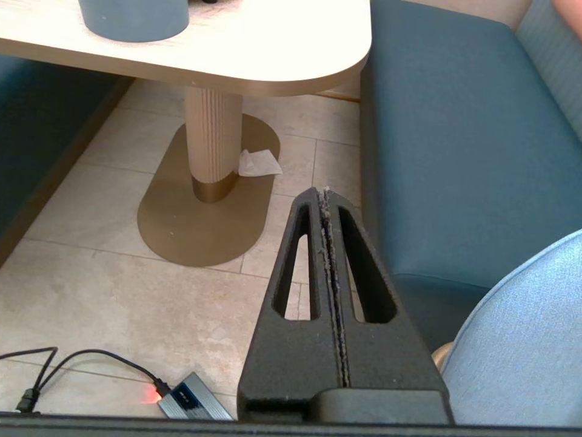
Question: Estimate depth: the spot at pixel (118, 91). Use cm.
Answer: roughly 146.5cm

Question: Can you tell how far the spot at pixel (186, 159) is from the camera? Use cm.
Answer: roughly 133.6cm

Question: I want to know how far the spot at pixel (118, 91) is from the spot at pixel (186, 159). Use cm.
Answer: roughly 42.3cm

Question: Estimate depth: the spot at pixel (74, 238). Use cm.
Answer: roughly 108.4cm

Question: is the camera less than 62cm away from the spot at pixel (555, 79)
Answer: no

